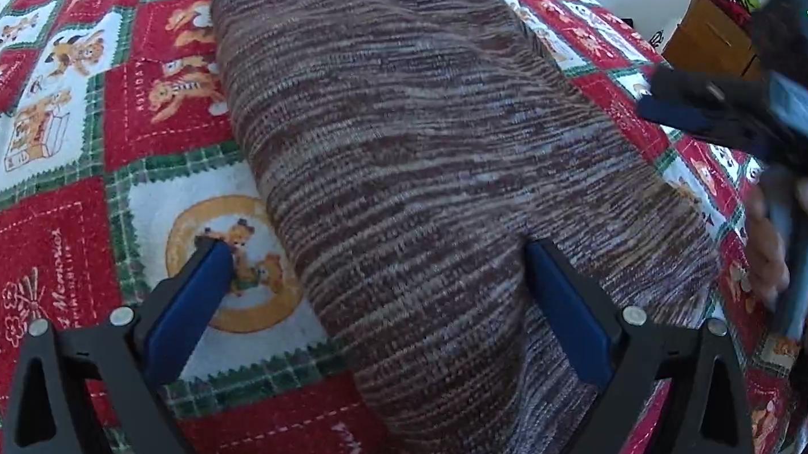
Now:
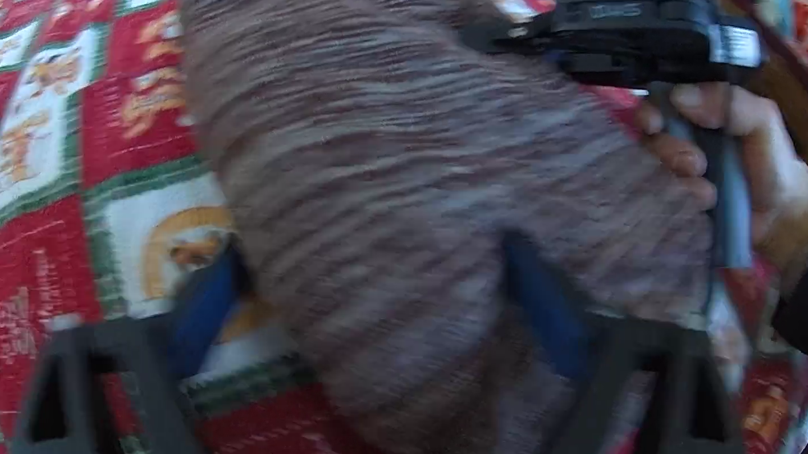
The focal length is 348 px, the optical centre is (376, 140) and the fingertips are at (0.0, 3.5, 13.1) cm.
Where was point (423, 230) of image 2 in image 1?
[456, 231]
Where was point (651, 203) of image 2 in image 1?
[657, 218]
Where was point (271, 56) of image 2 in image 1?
[312, 54]
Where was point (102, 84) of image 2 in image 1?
[127, 68]
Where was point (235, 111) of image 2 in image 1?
[276, 106]
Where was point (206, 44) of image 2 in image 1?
[244, 36]
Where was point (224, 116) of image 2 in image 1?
[264, 110]
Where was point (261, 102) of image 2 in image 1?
[302, 99]
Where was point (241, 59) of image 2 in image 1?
[282, 54]
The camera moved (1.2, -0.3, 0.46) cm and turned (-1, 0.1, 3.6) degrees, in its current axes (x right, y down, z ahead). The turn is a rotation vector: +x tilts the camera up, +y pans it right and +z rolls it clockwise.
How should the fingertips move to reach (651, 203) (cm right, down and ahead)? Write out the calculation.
Match in image 1: (657, 218)
Lens distortion: too large to triangulate
Depth ≈ 12.4 cm
Right of the camera ≈ 13.0 cm
Down from the camera ≈ 3.0 cm
Offset = (right, down, depth) - fingertips = (13.0, 3.0, 12.4) - (0.0, 3.5, 13.1) = (13.0, -0.5, -0.7) cm
If I closed now, would that point be between the fingertips? no
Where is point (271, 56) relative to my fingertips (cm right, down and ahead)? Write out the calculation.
Match in image 1: (312, 54)
Lens distortion: too large to triangulate
Depth ≈ 12.8 cm
Right of the camera ≈ -4.1 cm
Down from the camera ≈ -3.3 cm
Offset = (right, down, depth) - fingertips = (-4.1, -3.3, 12.8) - (0.0, 3.5, 13.1) = (-4.1, -6.8, -0.3) cm
If I closed now, would that point be between the fingertips? no
